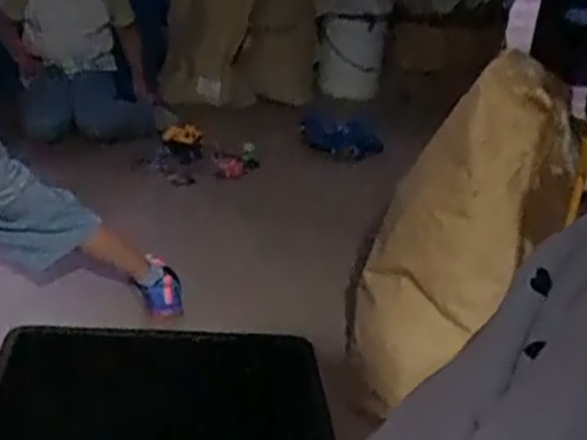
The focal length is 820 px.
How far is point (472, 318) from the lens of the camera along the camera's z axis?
1.55 m

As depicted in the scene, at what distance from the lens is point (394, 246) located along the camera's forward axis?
5.033ft

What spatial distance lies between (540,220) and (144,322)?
48.75 inches

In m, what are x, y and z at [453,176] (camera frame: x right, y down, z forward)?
(0.297, -0.080, 1.527)

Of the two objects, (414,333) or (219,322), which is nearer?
(414,333)

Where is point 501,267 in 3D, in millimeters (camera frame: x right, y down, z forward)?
(394, 90, 1557)

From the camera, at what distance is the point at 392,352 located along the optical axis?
1.54 m

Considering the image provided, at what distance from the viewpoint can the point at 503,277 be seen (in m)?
1.56

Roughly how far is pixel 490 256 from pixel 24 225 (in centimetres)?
90.9

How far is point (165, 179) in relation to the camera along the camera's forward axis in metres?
2.71

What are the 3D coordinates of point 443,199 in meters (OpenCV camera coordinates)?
(0.279, -0.038, 1.531)

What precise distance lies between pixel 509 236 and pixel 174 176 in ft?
4.72

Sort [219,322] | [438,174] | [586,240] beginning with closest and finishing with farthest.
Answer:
[586,240], [438,174], [219,322]

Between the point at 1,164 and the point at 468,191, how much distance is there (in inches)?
34.88

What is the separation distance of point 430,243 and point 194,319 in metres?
1.36

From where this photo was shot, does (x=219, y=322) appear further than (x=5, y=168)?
Yes

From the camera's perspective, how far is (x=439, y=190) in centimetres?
152.8

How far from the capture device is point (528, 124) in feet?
5.05

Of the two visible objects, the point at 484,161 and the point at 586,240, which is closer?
the point at 586,240

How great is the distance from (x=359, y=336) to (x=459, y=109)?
1.512 feet

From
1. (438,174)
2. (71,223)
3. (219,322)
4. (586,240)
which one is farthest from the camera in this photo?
(219,322)

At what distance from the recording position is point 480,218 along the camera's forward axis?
1540 mm
